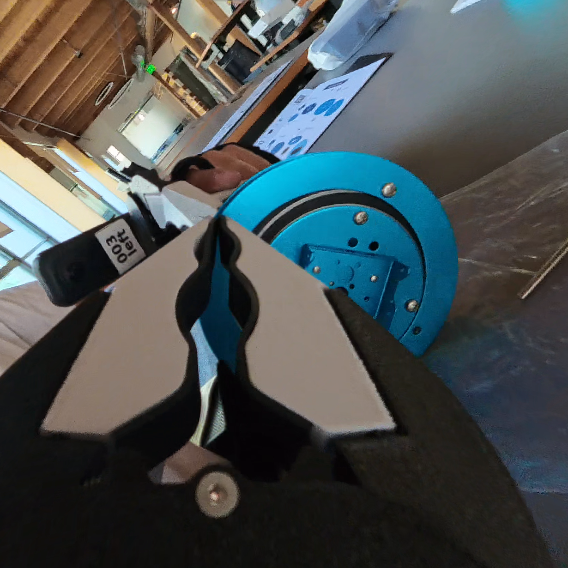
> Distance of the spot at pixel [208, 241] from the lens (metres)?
0.116 metres
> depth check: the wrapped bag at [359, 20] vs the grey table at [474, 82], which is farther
the wrapped bag
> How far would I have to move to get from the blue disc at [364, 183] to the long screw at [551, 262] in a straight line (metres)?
0.094 metres
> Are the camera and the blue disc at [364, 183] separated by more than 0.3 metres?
nope
